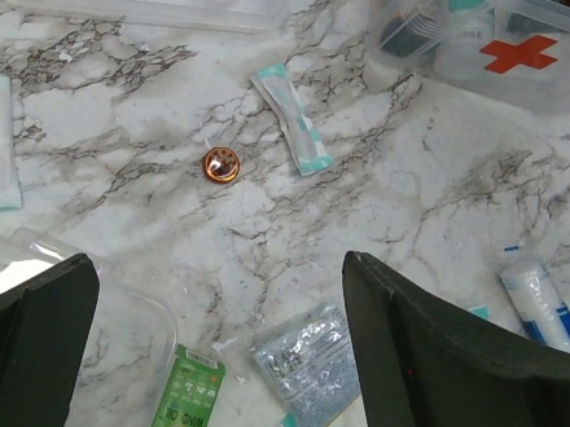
Find the distance between the point at (232, 388) and the camera. Reply in plain English.
Answer: 33.7 cm or so.
i need the depth for the point at (461, 168)
Reply in plain English.
Answer: It's about 43.5 cm away.
Could you estimate how far the point at (557, 194) is from the camera? Reply in plain English.
Answer: The depth is 46.9 cm.
Let me know the depth of the point at (236, 114). Reply in plain English.
Answer: It's roughly 37.0 cm from the lens.
